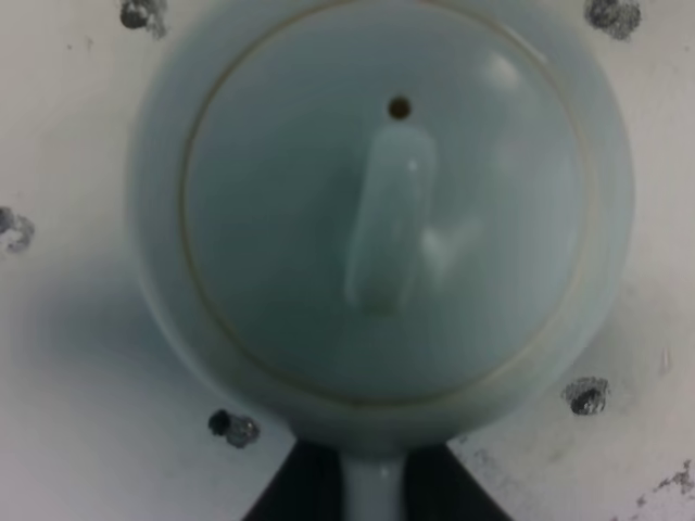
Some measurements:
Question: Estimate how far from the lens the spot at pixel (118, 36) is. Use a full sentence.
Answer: In this image, the depth of the spot at pixel (118, 36) is roughly 15.8 centimetres.

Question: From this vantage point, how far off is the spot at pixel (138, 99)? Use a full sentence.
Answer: Looking through the camera, the spot at pixel (138, 99) is about 16.0 centimetres away.

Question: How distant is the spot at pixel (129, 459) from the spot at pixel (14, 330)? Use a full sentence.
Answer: The spot at pixel (14, 330) and the spot at pixel (129, 459) sit about 4.5 centimetres from each other.

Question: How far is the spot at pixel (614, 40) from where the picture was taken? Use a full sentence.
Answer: From the look of it, the spot at pixel (614, 40) is 15.3 centimetres from the camera.

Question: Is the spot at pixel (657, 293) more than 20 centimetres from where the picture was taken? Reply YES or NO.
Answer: NO

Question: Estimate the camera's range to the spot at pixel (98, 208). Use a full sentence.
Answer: The estimated depth of the spot at pixel (98, 208) from the camera is 16.6 centimetres.

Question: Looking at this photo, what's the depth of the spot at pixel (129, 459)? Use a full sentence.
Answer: The distance from the camera to the spot at pixel (129, 459) is 17.9 centimetres.

